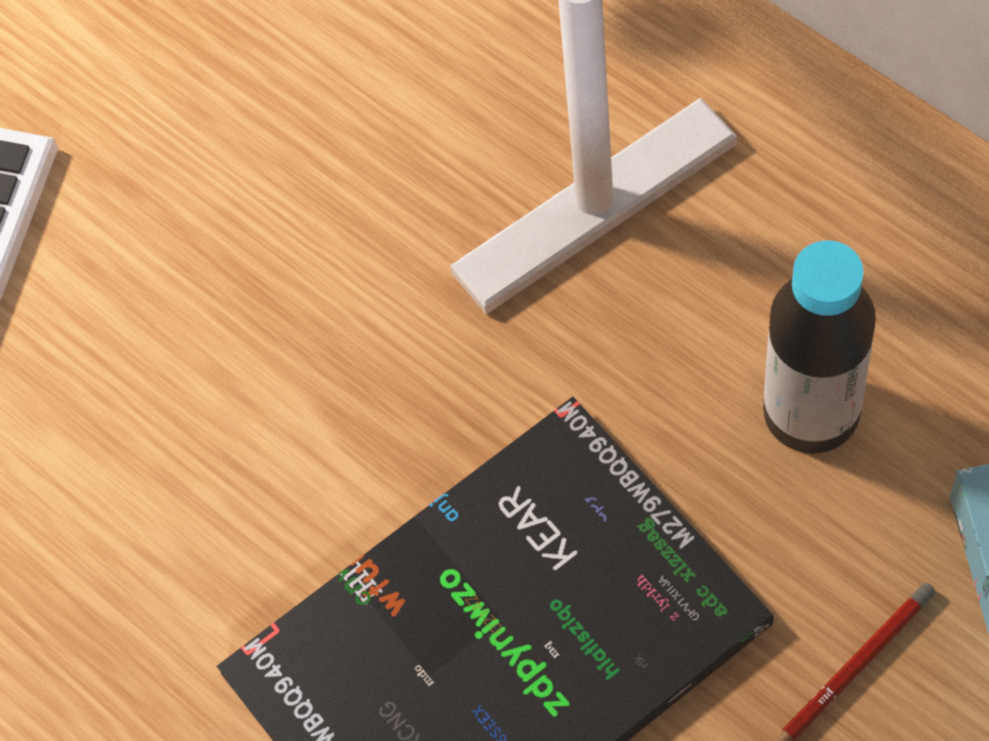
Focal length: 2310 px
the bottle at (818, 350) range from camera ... 40.1 inches
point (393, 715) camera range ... 41.8 inches
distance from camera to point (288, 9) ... 49.2 inches
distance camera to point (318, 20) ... 49.0 inches
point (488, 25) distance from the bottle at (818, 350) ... 12.4 inches
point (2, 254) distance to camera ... 46.5 inches
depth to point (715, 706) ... 41.9 inches
